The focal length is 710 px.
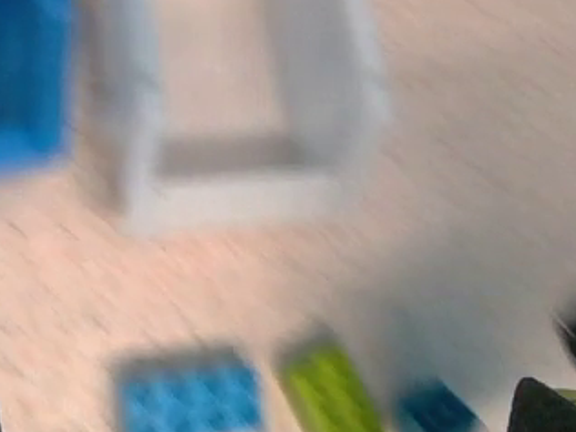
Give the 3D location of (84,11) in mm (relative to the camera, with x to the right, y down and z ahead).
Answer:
(-104, -104, 351)

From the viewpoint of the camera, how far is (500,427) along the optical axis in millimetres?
418

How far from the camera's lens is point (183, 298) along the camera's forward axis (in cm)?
34.7

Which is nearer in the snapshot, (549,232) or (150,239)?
(150,239)

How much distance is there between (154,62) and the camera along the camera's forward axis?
278 millimetres

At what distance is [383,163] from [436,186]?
3.9cm

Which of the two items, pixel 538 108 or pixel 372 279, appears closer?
pixel 372 279

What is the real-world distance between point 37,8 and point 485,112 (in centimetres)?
31.7

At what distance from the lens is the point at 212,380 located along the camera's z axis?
1.072 feet

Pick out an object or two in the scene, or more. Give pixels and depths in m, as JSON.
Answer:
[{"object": "empty white bin", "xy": [228, 19], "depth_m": 0.388}]

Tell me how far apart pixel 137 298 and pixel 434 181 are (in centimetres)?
19.6

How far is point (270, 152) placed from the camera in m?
0.39

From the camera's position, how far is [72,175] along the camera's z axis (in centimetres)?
33.3

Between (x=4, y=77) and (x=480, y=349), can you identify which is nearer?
(x=4, y=77)

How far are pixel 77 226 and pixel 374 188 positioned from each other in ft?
0.56

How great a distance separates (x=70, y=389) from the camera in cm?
31.4

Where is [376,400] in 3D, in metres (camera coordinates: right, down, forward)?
(0.046, 0.096, 0.385)

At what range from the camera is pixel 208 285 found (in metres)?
0.35
